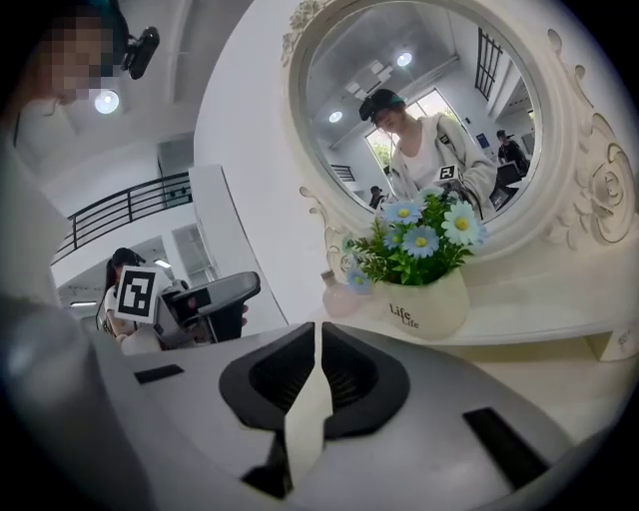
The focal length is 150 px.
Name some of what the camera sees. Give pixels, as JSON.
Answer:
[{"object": "bottle", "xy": [339, 297]}]

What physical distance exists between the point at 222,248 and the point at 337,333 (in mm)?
1016

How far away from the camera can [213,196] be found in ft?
2.917

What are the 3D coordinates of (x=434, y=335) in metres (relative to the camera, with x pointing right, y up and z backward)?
(0.144, -0.105, -0.148)

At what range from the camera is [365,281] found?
182 mm

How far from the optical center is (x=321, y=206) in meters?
0.349

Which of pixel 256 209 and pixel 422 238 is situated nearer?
pixel 422 238

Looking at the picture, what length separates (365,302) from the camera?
31.3 cm

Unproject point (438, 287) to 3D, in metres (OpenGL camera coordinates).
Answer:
(0.136, -0.041, -0.144)

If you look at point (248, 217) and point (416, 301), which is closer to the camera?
point (416, 301)

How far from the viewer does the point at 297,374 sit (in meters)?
0.080

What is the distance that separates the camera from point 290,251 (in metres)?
0.595

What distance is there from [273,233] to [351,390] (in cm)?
65.0

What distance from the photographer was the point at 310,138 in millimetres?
318

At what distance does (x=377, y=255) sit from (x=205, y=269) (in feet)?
10.823

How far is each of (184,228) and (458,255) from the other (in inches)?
139.24

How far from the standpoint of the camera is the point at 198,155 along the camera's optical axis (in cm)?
184.4

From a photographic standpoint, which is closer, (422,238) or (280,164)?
(422,238)
